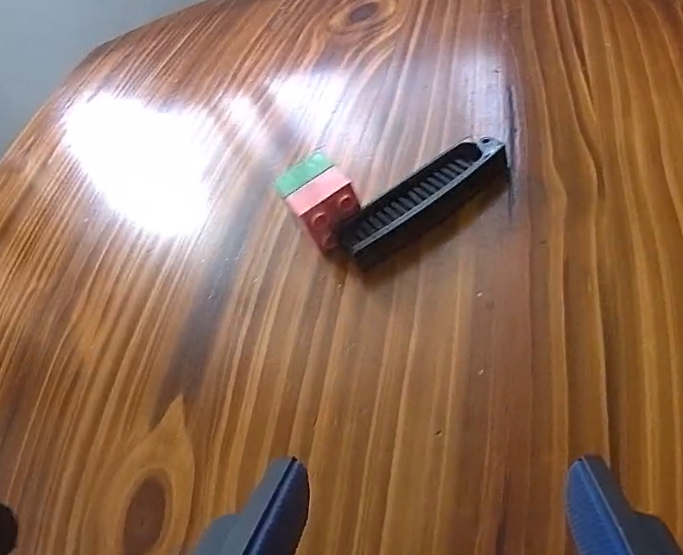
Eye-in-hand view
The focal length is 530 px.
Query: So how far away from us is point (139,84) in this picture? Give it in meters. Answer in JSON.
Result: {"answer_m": 0.559}
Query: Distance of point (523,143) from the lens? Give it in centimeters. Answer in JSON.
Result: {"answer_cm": 28.9}
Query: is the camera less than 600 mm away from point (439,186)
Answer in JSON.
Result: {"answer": true}
